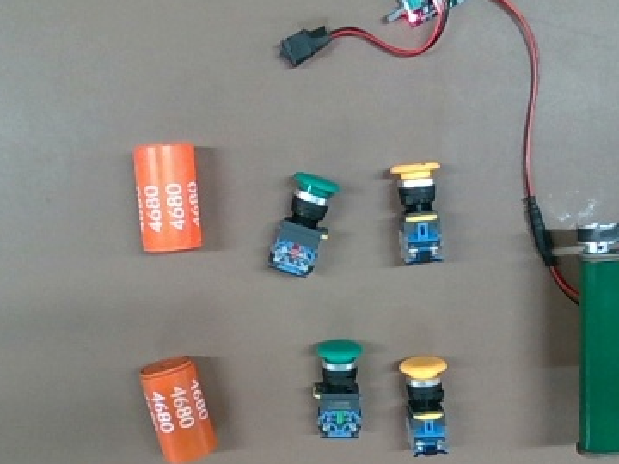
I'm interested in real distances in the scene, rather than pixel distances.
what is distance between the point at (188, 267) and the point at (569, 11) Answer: Roughly 0.37 m.
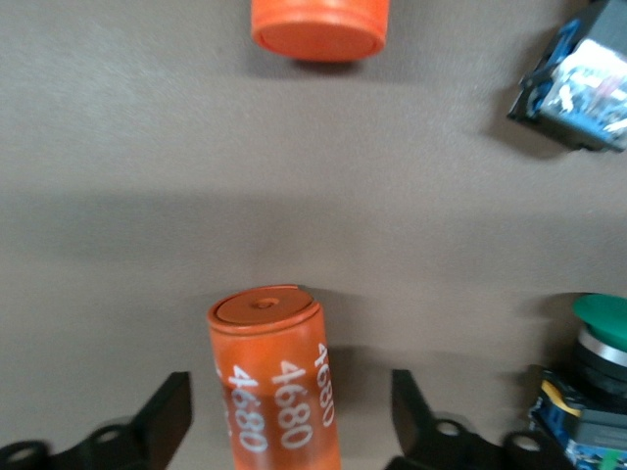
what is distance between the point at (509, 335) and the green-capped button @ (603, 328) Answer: Roughly 0.04 m.
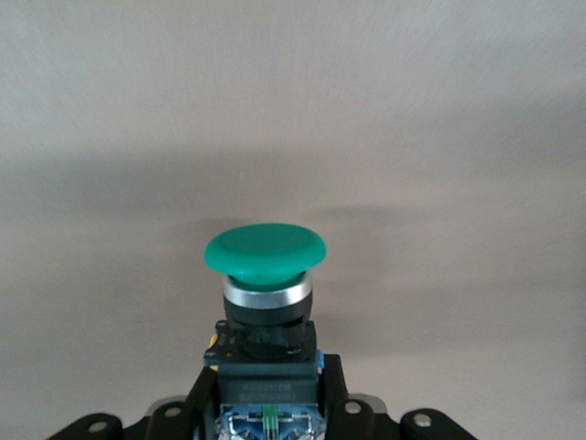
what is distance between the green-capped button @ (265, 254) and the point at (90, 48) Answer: Roughly 0.12 m.
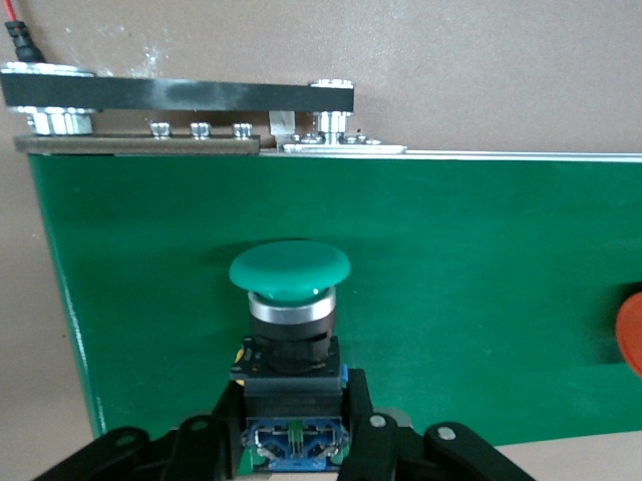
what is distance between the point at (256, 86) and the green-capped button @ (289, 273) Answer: Roughly 0.08 m.
